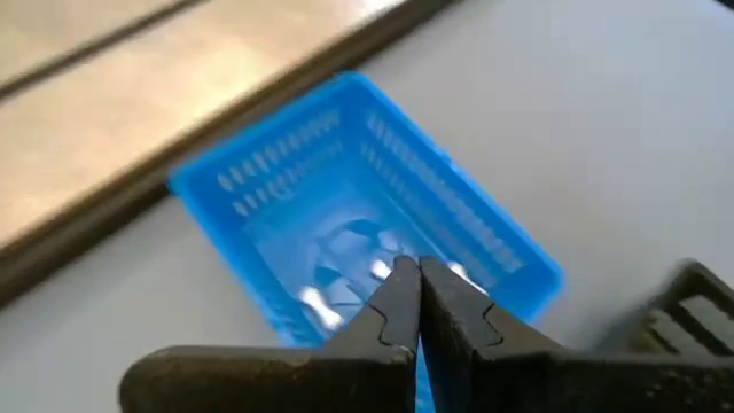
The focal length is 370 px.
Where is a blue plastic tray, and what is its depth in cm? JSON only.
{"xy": [329, 193], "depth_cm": 23.0}
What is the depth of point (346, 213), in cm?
22.5
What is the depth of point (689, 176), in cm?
26.6
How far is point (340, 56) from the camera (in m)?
0.26
